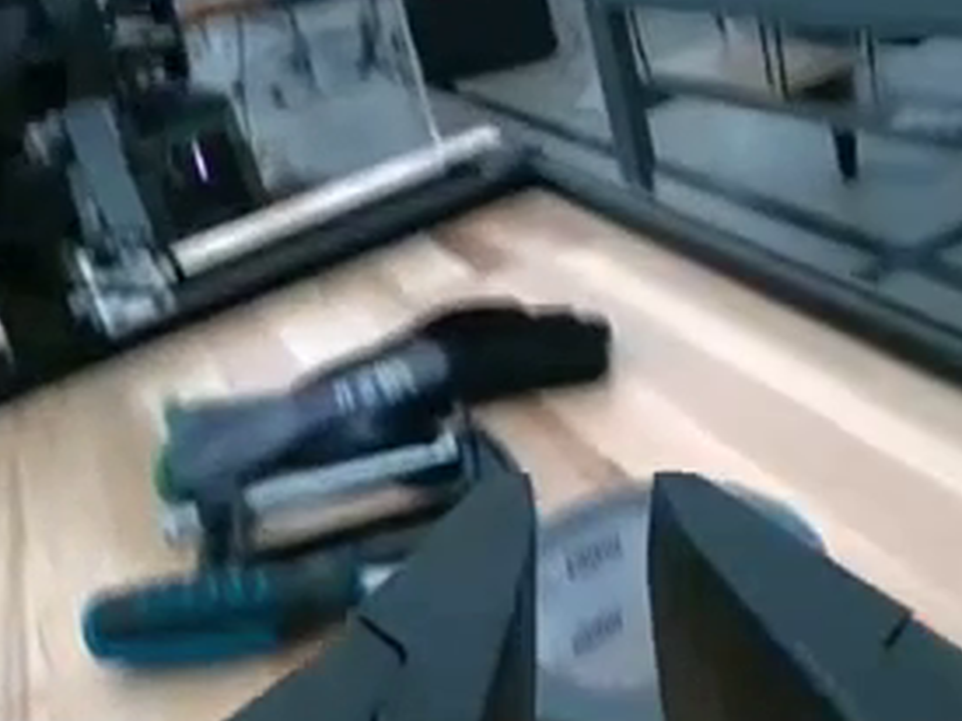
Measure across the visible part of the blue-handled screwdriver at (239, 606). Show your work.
True size ≈ 3.5 cm
Endpoints: (233, 569), (247, 655)
Size in the image = sqrt((247 - 233)^2 + (655 - 569)^2) = 87 px
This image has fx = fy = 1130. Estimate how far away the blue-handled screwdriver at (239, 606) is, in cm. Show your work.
Depth = focal length * true size / size in the image = 1130 * 3.5 / 87 = 45.5 cm
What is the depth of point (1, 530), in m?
0.61
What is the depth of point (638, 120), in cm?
243.4
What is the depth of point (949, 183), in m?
2.61
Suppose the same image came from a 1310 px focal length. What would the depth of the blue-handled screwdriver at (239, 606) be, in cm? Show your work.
Depth = focal length * true size / size in the image = 1310 * 3.5 / 87 = 52.7 cm
